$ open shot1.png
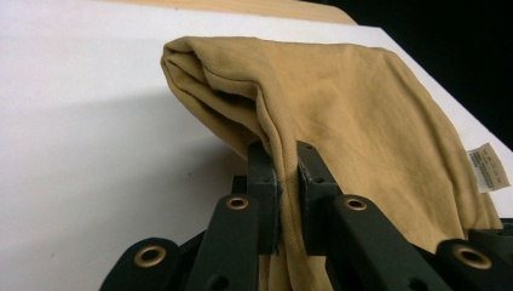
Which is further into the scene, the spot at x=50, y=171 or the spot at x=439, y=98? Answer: the spot at x=439, y=98
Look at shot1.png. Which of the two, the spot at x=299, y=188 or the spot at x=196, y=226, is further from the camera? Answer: the spot at x=196, y=226
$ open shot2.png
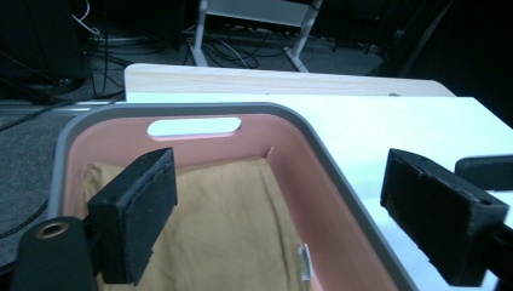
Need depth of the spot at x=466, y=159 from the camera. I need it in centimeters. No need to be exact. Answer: 17cm
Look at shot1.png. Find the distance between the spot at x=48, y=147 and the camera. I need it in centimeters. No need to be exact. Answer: 14cm
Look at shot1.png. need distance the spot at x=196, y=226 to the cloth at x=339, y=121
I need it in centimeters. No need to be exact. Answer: 10cm
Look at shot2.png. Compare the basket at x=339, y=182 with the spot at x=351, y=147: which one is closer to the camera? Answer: the basket at x=339, y=182
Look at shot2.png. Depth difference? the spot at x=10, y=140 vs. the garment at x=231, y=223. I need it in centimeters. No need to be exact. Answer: 74cm
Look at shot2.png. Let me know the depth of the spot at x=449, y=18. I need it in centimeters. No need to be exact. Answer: 134cm
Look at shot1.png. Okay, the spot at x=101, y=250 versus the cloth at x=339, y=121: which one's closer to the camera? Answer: the spot at x=101, y=250
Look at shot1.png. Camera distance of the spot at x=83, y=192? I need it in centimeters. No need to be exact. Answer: 13cm
